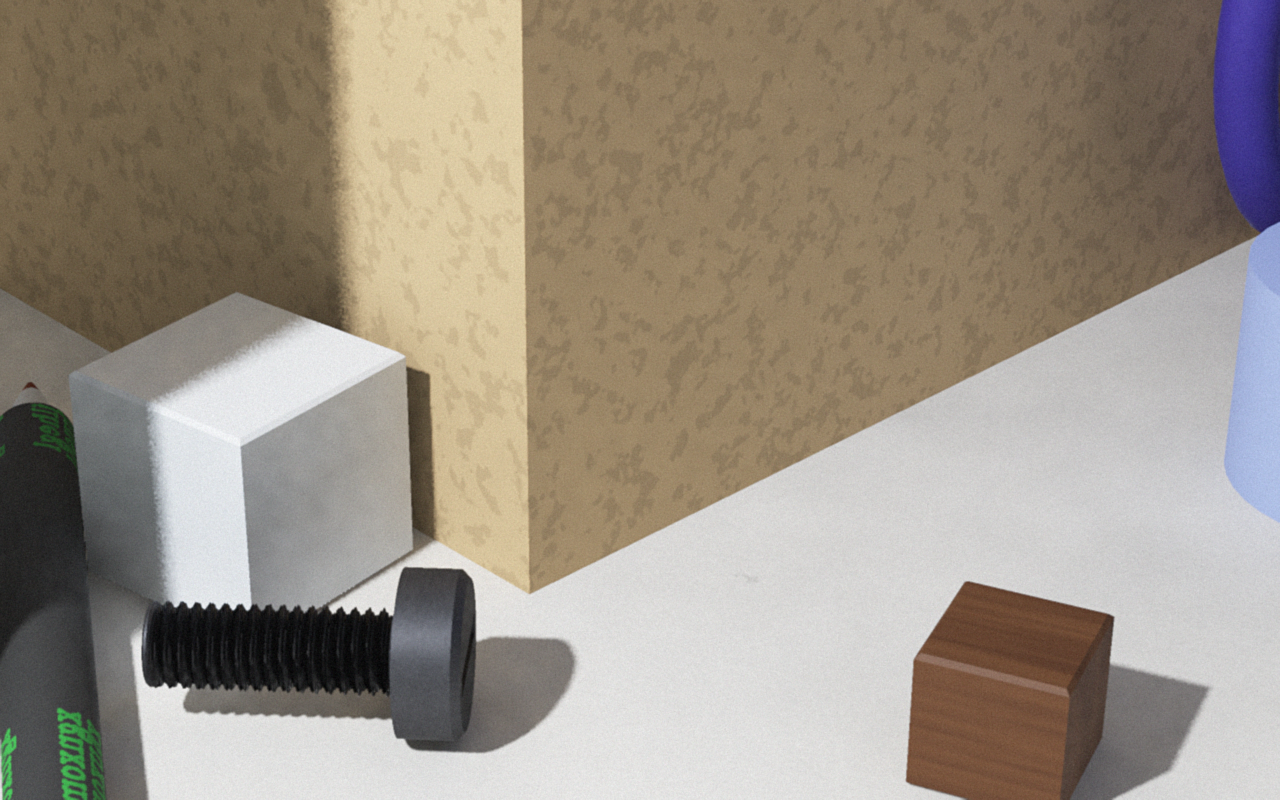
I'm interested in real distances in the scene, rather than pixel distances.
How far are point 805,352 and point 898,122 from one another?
0.038 m

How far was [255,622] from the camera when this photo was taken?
0.365m

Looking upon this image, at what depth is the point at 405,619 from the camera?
1.171 ft

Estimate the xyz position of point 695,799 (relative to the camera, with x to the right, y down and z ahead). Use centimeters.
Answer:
(0.7, 5.2, 35.8)

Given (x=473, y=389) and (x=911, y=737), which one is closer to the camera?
(x=911, y=737)

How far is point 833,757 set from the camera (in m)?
0.366

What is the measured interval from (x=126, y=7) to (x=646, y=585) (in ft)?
0.399

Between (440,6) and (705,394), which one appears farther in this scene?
(705,394)

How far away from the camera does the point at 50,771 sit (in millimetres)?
341

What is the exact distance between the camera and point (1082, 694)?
1.152 feet

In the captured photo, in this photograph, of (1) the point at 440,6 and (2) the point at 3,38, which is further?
(2) the point at 3,38

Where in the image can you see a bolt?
[333, 650]

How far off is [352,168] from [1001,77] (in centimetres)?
10.8

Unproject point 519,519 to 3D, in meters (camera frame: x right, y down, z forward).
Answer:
(-0.017, 0.017, 0.397)

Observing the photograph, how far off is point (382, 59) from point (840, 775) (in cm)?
11.7

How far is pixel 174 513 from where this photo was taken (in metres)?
0.387

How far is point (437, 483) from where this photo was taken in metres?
0.409

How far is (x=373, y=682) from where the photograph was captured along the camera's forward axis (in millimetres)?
365
